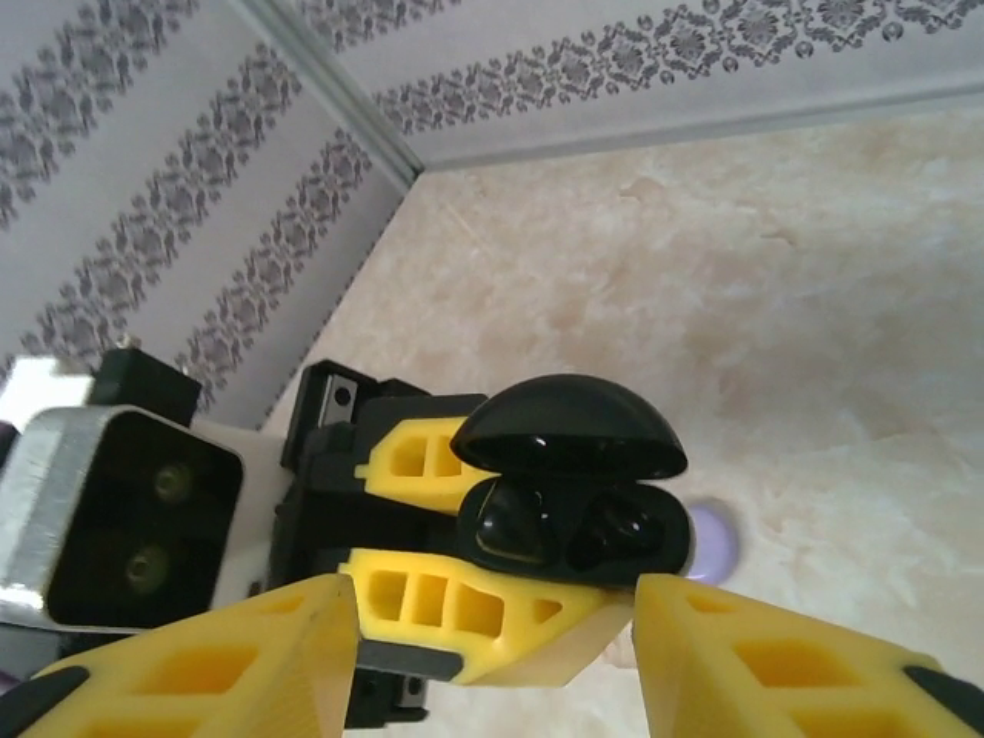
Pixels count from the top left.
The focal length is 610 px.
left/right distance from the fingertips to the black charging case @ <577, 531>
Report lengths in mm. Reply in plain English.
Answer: The lateral shift required before the jaws line up with the black charging case @ <577, 531> is 17 mm right.
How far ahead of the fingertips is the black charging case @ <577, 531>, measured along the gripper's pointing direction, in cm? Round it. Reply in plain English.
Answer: The remaining forward travel before the fingers are even with the black charging case @ <577, 531> is 3 cm.
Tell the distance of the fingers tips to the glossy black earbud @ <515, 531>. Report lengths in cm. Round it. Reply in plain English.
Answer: The straight-line distance between the gripper tips and the glossy black earbud @ <515, 531> is 3 cm.
